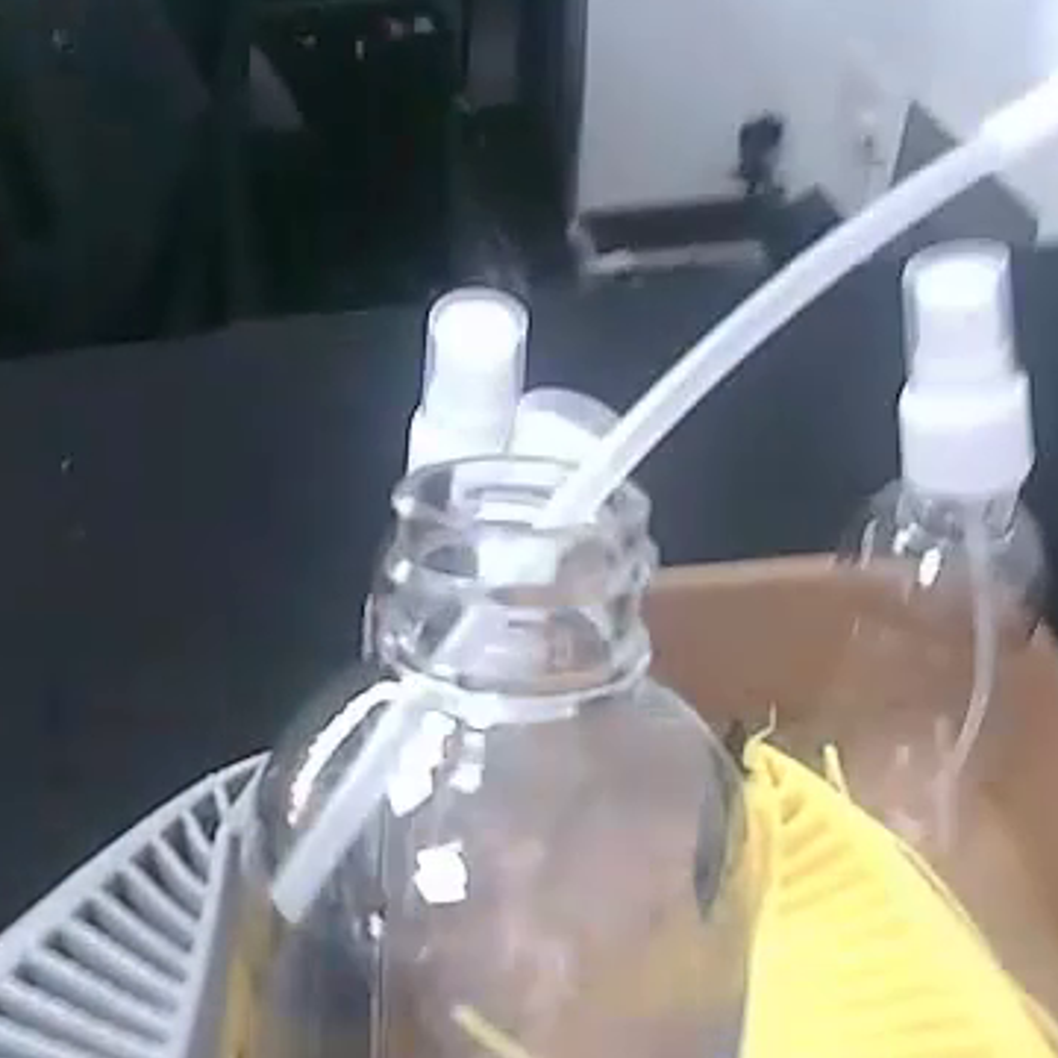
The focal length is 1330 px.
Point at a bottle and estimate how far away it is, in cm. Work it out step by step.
Location: (941, 548)
Endpoints: (854, 523), (1045, 572)
Apparent size = sqrt((1045 - 854)^2 + (572 - 523)^2) = 197 px
True size ≈ 3.9 cm
Distance from the camera = focal length * true size / apparent size = 1330 * 3.9 / 197 = 26.3 cm
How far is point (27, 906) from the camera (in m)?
0.328
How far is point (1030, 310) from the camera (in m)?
0.526
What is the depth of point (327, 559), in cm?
42.3
